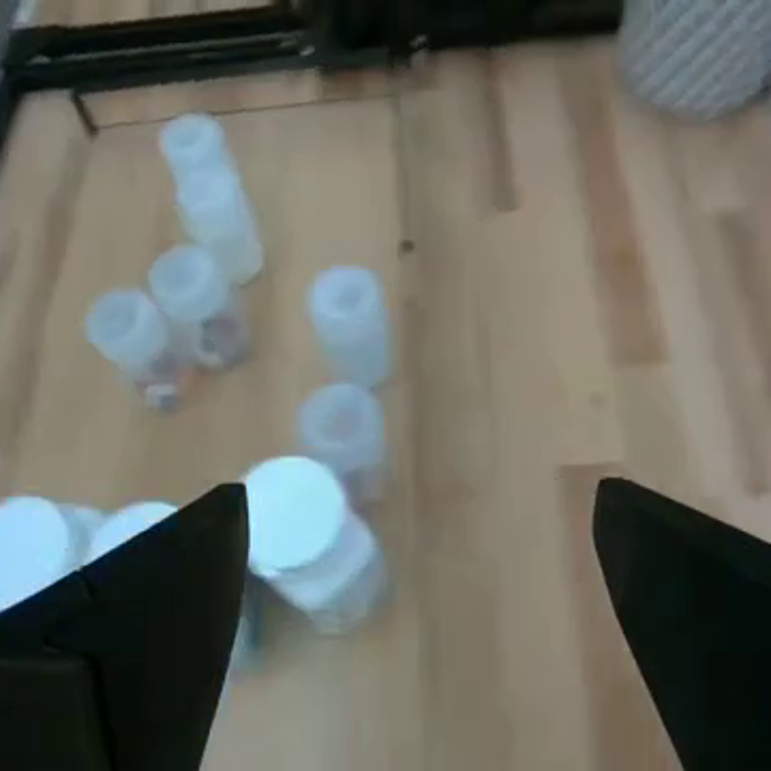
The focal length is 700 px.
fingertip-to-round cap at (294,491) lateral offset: left: 0.03 meters
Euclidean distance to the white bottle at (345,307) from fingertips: 0.20 meters
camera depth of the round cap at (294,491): 0.23 meters
